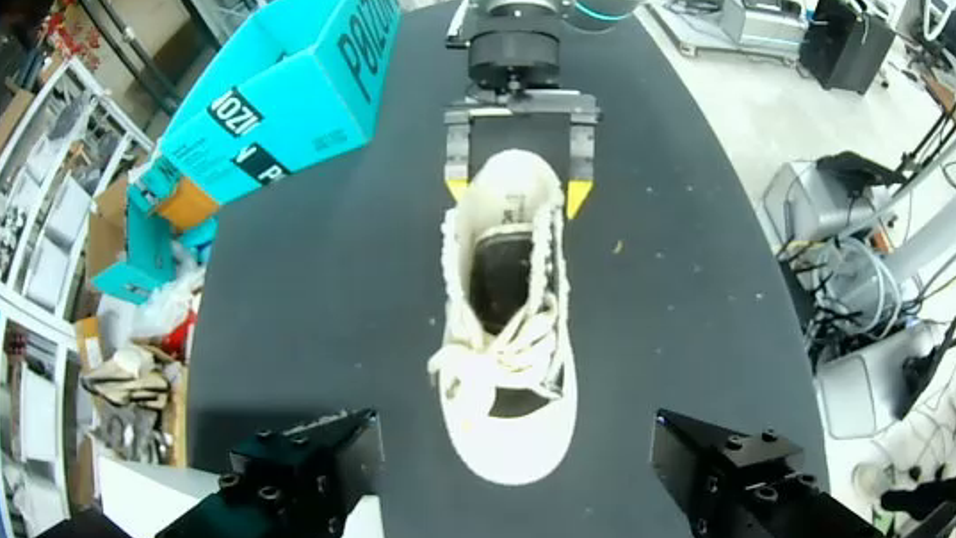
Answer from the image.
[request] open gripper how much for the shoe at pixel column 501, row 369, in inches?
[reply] 2.9 in
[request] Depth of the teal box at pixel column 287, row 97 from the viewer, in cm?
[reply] 32.3 cm
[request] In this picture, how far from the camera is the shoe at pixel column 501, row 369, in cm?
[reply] 21.6 cm
